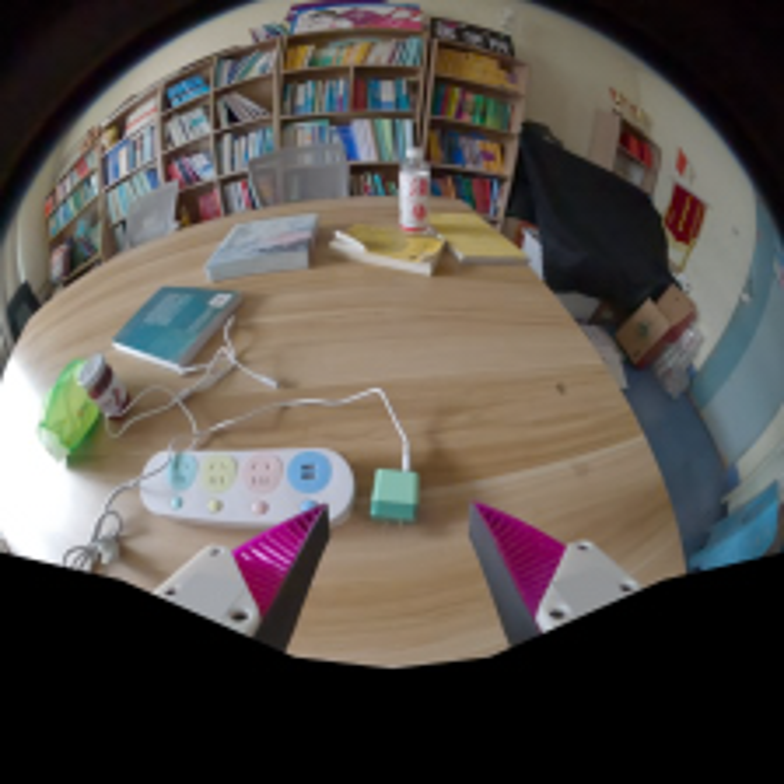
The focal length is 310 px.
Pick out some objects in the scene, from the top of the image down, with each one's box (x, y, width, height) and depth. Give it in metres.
1. gray chair: [248, 144, 102, 62]; 1.157 m
2. white plastic bottle: [399, 147, 31, 87]; 0.507 m
3. thick gray book: [206, 214, 112, 70]; 0.517 m
4. yellow book: [427, 214, 101, 52]; 0.622 m
5. yellow book: [329, 224, 115, 52]; 0.553 m
6. teal book: [112, 287, 130, 87]; 0.397 m
7. green charger: [371, 469, 49, 53]; 0.256 m

